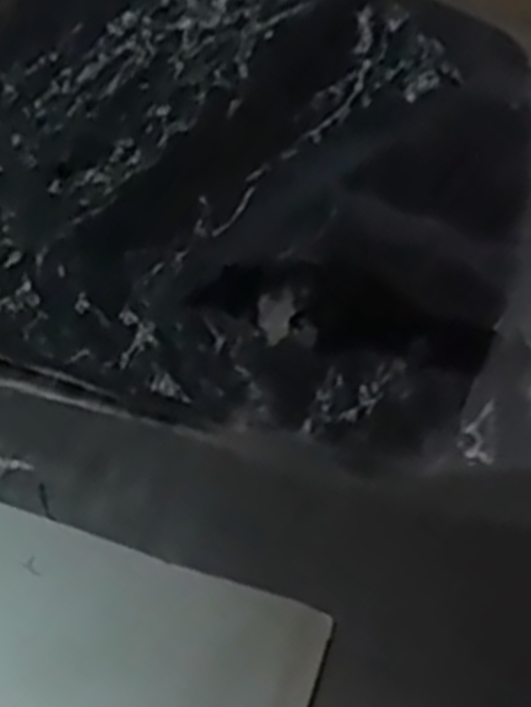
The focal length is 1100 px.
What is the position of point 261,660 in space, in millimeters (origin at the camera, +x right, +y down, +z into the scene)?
(-1, 111, 391)

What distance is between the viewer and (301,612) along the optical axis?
400 millimetres

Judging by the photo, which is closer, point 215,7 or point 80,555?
point 80,555

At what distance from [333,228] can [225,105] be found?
9.6 centimetres

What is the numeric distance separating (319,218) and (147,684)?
19.5 centimetres

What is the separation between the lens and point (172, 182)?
48.7cm

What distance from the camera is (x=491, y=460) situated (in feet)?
1.434

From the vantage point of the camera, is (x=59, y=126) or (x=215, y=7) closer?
(x=59, y=126)

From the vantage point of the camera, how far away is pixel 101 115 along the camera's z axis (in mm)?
493

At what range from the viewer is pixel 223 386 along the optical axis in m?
0.447

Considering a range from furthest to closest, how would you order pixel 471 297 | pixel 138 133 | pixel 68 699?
pixel 138 133 → pixel 471 297 → pixel 68 699

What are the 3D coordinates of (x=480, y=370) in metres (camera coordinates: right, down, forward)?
(0.084, 0.008, 0.445)

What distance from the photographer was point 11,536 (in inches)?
16.28

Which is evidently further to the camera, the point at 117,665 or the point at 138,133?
the point at 138,133

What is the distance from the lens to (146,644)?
1.295 feet

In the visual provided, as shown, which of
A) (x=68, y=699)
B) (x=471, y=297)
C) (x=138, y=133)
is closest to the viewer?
(x=68, y=699)

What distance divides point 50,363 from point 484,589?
0.201 metres

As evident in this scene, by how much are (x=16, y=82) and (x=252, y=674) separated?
27.7cm

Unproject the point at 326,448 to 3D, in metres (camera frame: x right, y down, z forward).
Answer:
(0.025, 0.038, 0.446)

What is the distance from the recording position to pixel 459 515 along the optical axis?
1.460 ft

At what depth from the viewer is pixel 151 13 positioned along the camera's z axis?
52.9 centimetres

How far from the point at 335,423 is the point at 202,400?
54 mm

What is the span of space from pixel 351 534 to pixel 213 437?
2.77 inches
